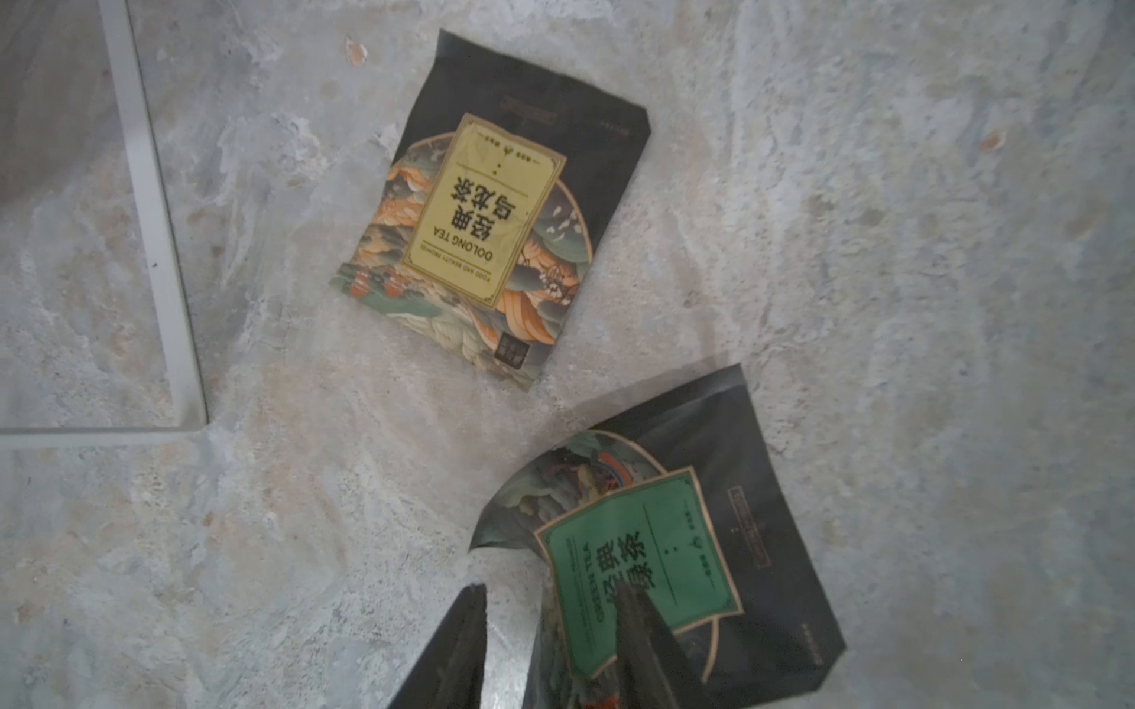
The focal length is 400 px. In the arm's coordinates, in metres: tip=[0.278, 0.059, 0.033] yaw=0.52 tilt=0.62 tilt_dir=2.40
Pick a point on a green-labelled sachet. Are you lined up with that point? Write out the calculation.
Green-labelled sachet: at (651, 553)
Spot straight below the gripper: (562, 583)
Error right in the image ≈ 0.023 m
Error up in the image ≈ 0.008 m
Image right, in the arm's axes = (cos(yaw), sin(yaw)) = (cos(0.52), sin(0.52)) = (0.868, 0.497)
Image up, in the arm's axes = (-sin(yaw), cos(yaw)) = (-0.497, 0.868)
Move = error right × image right + error up × image up = 0.023 × (0.868, 0.497) + 0.008 × (-0.497, 0.868) = (0.016, 0.018) m
Goal = tip + move = (0.278, 0.059) + (0.016, 0.018) = (0.294, 0.077) m
Distance to move = √(0.016² + 0.018²) = 0.024 m
Lined up (within 0.02 m)? 0.024 ≥ 0.02, so no
